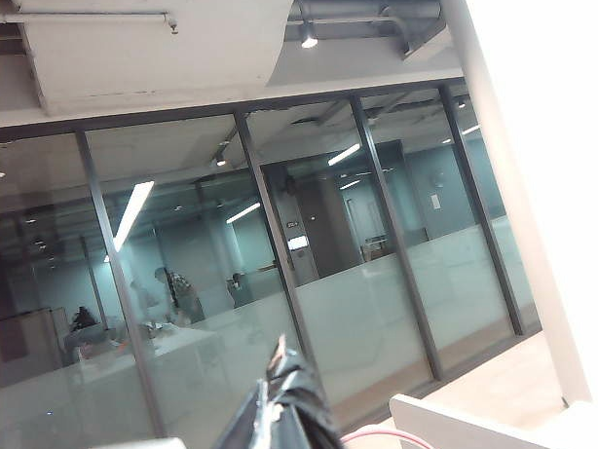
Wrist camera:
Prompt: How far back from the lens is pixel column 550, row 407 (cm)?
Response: 278.6cm

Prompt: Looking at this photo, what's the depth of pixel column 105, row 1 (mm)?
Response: 2008mm

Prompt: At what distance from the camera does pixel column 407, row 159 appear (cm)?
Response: 413.5cm

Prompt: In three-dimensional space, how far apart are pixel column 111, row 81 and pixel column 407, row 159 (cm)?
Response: 263.3cm

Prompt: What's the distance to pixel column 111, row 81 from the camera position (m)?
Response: 2.534m

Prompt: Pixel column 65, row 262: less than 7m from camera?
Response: yes

